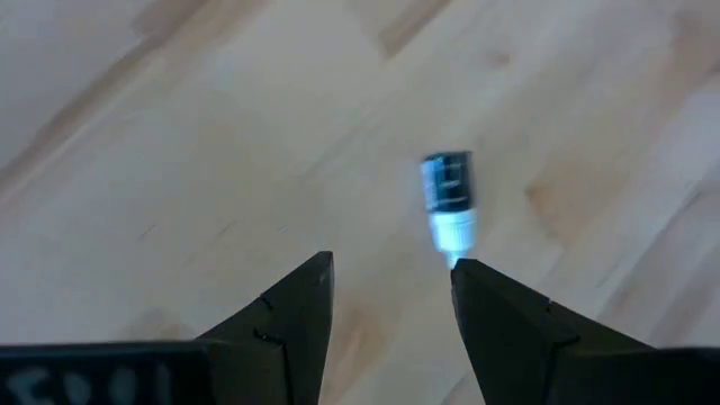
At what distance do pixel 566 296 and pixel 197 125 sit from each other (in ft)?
0.638

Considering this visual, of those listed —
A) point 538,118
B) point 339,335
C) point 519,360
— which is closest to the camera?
point 519,360

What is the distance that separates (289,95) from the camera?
0.445ft

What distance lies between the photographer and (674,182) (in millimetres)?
212

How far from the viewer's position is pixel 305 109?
13.8cm

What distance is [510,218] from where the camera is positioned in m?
0.175

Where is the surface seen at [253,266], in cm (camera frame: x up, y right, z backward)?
(-2.3, -4.1, -13.8)

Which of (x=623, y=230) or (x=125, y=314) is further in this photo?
(x=623, y=230)

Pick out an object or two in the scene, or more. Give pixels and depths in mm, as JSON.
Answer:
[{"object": "bottle", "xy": [447, 192], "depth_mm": 145}]

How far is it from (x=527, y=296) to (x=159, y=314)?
12.1 centimetres

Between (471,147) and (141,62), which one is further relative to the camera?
(471,147)

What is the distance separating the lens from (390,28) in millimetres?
146

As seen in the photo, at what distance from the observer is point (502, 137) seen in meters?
0.169

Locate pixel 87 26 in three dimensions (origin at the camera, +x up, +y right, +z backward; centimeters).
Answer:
(5.6, -8.7, -11.3)

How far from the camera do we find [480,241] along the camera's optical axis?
17.1 cm

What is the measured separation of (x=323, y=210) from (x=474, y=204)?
0.232 ft

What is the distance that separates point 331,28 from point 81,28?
8.1 centimetres

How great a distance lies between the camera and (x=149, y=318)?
0.419 ft
